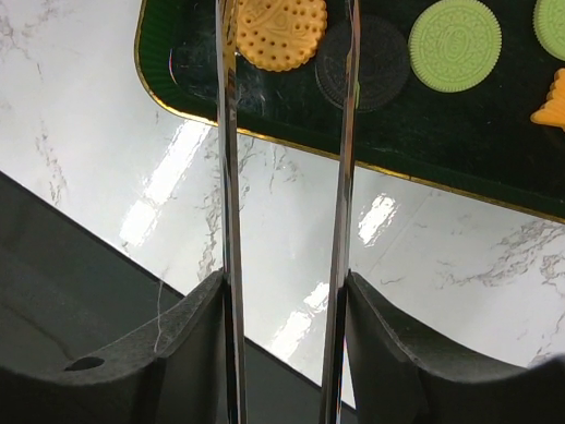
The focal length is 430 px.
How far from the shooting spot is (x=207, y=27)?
0.739ft

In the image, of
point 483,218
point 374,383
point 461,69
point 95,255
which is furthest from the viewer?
point 95,255

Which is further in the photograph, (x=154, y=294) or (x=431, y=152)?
(x=154, y=294)

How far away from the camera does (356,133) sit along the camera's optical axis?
0.733ft

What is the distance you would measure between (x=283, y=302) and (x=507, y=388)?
0.214 metres

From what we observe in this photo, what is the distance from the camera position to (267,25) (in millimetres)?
211

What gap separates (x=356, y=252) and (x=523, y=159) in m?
0.101

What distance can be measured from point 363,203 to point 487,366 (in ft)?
0.573

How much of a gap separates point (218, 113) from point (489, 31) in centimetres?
14.0

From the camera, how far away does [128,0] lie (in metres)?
0.230

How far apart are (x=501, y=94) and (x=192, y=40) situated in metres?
0.163

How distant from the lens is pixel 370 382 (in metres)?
0.098

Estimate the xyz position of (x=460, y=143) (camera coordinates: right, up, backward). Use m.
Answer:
(0.094, 0.036, -0.223)

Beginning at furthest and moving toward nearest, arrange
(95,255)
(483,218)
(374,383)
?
(95,255)
(483,218)
(374,383)

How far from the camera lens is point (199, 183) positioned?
243mm

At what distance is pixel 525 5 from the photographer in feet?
0.685

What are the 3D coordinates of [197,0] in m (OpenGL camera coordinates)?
(-0.044, 0.110, -0.223)

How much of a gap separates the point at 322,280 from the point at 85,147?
6.13 inches

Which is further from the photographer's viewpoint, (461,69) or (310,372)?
(310,372)

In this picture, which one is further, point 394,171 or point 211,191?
point 211,191

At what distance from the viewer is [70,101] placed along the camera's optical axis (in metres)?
0.242

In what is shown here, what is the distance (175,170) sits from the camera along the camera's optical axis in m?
0.243

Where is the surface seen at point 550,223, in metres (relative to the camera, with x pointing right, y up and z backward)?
(0.147, -0.007, -0.230)
